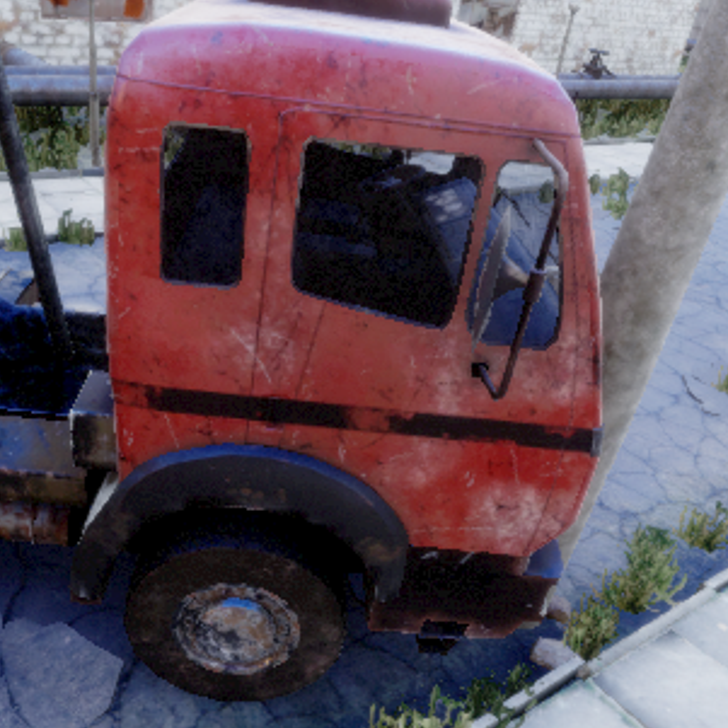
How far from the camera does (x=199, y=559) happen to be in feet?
13.2

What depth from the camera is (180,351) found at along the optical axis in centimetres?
335

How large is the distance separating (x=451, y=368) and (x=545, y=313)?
26.2 inches

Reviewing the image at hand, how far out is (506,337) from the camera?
12.3 feet

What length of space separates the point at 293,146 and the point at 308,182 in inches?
118

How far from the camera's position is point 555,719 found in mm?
4946

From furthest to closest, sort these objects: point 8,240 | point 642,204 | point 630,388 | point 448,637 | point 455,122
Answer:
point 8,240
point 630,388
point 642,204
point 448,637
point 455,122

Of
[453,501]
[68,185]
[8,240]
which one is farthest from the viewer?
[68,185]

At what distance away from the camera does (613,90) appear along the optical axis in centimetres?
2558

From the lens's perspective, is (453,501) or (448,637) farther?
(448,637)

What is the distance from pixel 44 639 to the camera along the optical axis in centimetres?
471

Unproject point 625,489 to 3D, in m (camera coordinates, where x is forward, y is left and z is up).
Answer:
(7.45, -2.41, -1.21)

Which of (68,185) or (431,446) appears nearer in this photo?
(431,446)

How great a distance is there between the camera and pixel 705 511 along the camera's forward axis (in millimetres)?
7336

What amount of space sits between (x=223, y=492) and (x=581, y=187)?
2.05 meters

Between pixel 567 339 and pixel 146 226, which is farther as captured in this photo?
pixel 567 339

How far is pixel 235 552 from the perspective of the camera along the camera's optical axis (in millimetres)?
4003

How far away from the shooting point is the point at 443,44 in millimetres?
3129

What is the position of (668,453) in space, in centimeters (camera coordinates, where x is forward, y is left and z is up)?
(817, -306, -94)

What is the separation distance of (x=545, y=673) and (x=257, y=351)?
11.0 feet

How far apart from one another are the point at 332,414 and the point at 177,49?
5.36ft

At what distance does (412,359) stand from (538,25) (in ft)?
92.9

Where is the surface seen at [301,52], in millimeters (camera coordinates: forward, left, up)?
(2910, 246, 1133)
